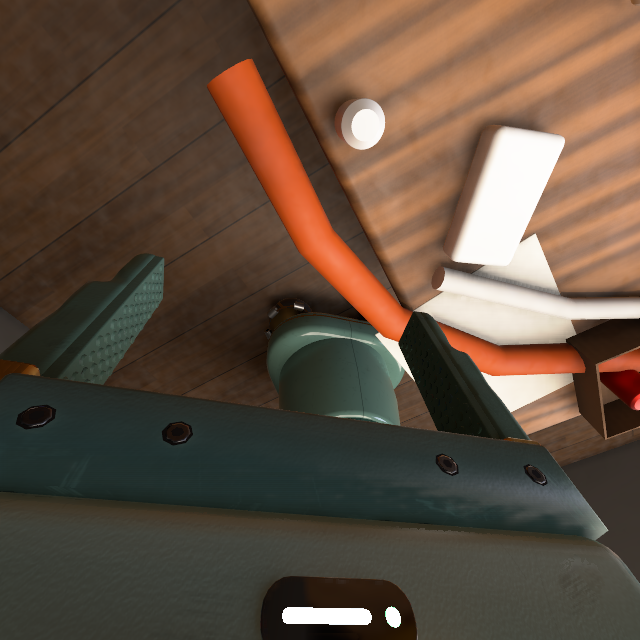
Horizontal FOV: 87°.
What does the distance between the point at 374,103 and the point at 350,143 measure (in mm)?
33

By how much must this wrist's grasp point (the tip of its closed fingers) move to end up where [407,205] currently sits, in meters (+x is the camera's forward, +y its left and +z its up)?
(0.206, -0.106, 0.115)

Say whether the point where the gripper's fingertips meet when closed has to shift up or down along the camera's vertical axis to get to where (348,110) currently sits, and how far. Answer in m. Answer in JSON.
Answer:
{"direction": "up", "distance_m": 0.157}

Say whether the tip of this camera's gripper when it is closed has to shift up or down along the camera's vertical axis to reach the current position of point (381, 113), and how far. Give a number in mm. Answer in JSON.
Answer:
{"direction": "up", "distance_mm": 156}

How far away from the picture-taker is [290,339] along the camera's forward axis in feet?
3.314

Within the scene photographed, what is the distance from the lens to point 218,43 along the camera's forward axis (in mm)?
827

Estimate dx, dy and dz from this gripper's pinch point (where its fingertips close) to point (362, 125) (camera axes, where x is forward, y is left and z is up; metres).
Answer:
(0.110, -0.045, 0.145)

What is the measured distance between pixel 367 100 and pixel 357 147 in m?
0.033

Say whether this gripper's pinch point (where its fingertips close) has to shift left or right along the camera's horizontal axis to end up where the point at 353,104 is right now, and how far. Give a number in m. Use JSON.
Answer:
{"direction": "right", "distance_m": 0.038}

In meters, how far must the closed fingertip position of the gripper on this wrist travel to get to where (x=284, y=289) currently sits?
1.064

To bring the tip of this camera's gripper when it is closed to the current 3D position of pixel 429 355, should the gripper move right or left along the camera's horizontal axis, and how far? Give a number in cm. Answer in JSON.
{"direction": "right", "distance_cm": 5.6}

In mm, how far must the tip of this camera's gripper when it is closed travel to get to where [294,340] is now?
865

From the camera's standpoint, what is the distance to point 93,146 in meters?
0.926

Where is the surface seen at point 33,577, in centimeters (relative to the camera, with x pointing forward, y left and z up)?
(3.6, 3.1, -2.7)

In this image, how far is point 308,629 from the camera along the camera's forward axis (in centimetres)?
3.8

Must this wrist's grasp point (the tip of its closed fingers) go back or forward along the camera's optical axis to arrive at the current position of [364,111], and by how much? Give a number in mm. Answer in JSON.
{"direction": "forward", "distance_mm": 105}

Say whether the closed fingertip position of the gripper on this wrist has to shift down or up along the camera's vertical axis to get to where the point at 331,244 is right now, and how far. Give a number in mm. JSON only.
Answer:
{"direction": "up", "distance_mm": 70}

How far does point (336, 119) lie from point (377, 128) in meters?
0.054

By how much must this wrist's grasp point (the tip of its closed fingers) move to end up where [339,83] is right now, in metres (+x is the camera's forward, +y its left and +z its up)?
(0.144, -0.029, 0.202)

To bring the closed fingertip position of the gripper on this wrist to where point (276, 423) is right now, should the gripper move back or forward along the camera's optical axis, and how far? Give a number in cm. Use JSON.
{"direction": "back", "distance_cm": 8.9}
